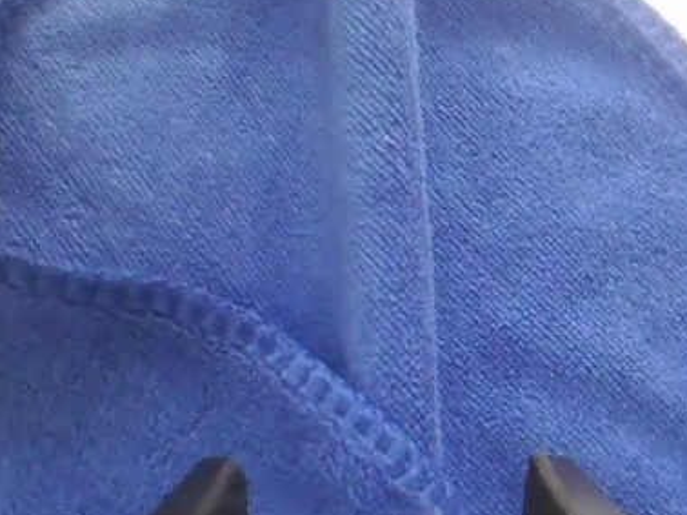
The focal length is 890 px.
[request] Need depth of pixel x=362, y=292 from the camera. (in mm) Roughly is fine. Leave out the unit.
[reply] 153
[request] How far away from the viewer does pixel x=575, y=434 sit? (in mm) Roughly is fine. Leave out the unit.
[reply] 154
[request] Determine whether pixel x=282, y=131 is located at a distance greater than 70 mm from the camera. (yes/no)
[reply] Yes
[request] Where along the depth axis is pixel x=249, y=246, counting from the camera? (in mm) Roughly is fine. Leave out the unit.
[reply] 161
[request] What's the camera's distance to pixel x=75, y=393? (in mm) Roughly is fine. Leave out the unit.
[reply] 153
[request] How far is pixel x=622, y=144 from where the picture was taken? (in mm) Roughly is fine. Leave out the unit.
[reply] 172
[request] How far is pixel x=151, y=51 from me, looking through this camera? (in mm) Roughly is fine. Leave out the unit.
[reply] 175
